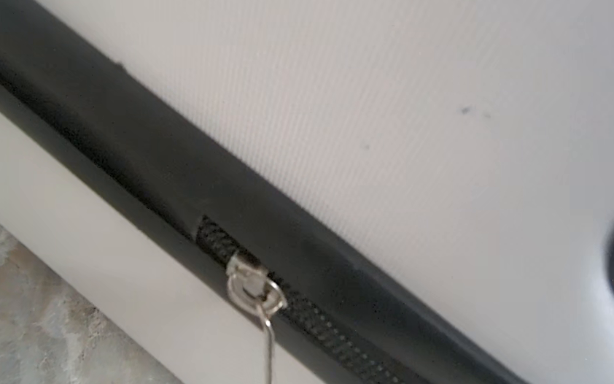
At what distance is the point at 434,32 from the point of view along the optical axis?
2.50 inches

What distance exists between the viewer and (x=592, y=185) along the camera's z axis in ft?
0.222

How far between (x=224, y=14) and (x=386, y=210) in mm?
40

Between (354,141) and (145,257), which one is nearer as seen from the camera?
(354,141)

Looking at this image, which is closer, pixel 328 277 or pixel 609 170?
pixel 609 170

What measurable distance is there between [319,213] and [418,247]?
19mm

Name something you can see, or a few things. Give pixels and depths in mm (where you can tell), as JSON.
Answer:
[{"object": "silver slider", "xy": [246, 282], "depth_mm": 105}, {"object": "black zipper band", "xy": [13, 82]}]

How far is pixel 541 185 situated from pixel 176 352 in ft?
0.438

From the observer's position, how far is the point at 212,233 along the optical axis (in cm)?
10.4

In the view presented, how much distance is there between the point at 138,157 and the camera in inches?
3.84

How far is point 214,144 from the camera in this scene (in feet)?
0.303

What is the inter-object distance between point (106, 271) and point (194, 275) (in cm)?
4.9

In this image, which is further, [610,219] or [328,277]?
[328,277]

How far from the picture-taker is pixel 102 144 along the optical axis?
0.100 metres

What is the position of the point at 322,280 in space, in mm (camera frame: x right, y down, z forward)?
(3, 16, 96)

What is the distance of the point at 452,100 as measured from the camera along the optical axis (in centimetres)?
6.7

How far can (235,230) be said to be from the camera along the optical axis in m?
0.098

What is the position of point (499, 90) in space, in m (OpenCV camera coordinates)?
(0.024, -0.012, 0.065)
